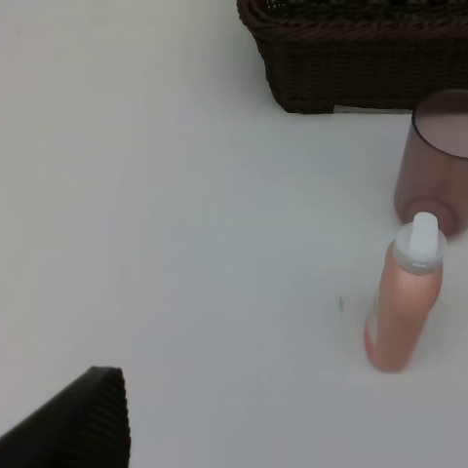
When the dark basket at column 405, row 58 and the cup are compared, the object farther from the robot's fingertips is the dark basket.
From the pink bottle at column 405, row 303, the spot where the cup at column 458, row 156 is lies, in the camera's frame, 0.042 m to the right, 0.089 m up and 0.043 m forward.
